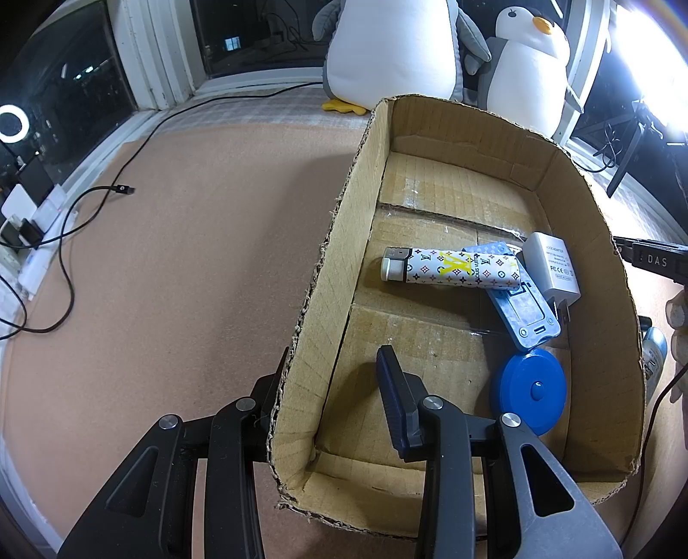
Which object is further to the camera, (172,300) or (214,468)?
(172,300)

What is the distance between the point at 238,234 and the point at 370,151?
0.352ft

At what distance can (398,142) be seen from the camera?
8.45 inches

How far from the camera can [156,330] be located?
144 millimetres

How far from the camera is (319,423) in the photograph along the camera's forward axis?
0.114 meters

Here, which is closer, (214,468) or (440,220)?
(214,468)

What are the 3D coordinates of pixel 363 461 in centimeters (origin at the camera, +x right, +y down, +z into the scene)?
(1.2, 8.3, 10.6)

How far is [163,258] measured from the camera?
0.565 ft

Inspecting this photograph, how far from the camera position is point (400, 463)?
104 millimetres

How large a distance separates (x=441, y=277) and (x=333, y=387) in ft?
0.266

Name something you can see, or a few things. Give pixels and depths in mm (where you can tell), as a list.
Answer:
- white charger (555, 269): 129 mm
- cable (123, 190)
- patterned lighter (452, 269): 136 mm
- open cardboard box (344, 224): 112 mm
- round blue tape measure (531, 389): 102 mm

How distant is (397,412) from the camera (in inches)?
3.08

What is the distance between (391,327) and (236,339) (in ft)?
0.285

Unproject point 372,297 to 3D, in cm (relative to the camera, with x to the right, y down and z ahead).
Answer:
(1.9, 0.6, 14.8)

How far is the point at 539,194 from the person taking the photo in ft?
0.626

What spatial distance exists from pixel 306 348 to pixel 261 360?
6.4cm

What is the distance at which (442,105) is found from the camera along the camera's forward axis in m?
0.172

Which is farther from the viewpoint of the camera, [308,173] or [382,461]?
[308,173]
